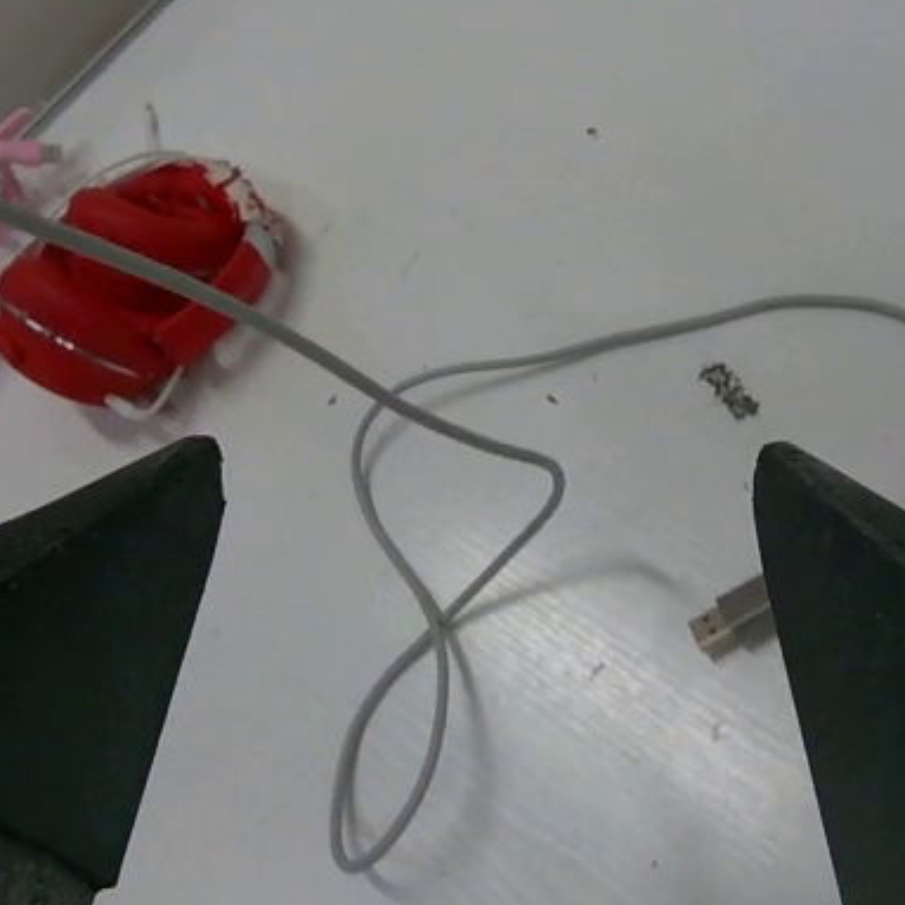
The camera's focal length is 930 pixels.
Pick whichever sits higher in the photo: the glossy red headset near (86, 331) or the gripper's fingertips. The glossy red headset near (86, 331) is higher in the photo.
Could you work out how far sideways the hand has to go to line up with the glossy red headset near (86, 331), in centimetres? About 19.0 cm to the left, I think.
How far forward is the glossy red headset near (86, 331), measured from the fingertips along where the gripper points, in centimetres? Around 18.8 cm to go.
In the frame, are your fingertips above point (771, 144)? No.
